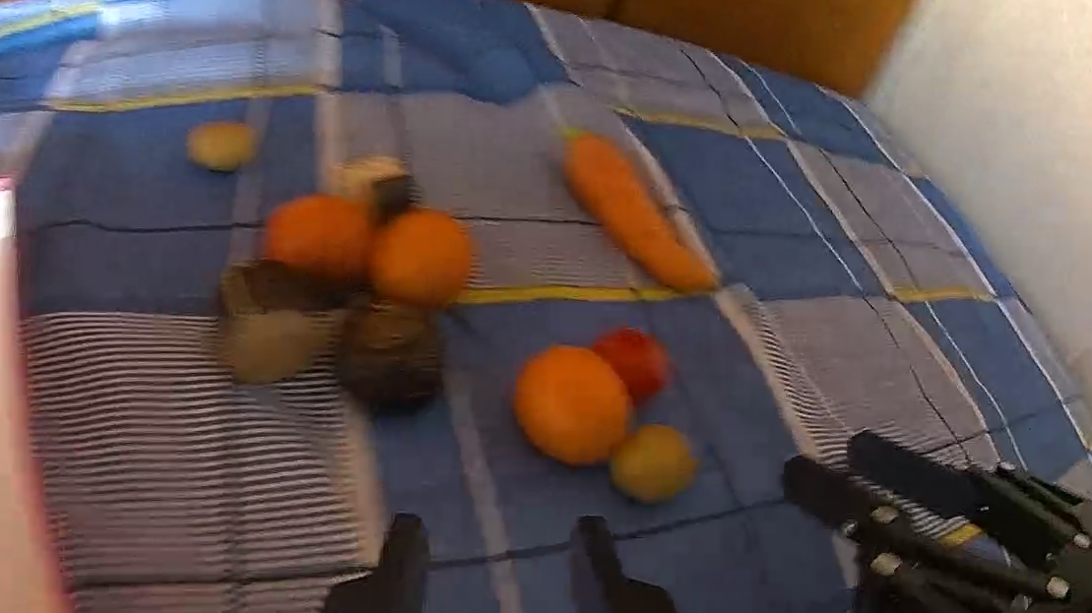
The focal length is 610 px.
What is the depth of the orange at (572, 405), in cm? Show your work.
Real size ≈ 4.1 cm
Endpoints: (528, 361), (615, 448)
Size in pixels = sqrt((615 - 528)^2 + (448 - 361)^2) = 123 px
Distance from the camera = focal length * real size / size in pixels = 610 * 4.1 / 123 = 20.3 cm
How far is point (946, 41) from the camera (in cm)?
48.1
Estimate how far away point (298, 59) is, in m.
0.314
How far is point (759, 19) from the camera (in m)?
0.498
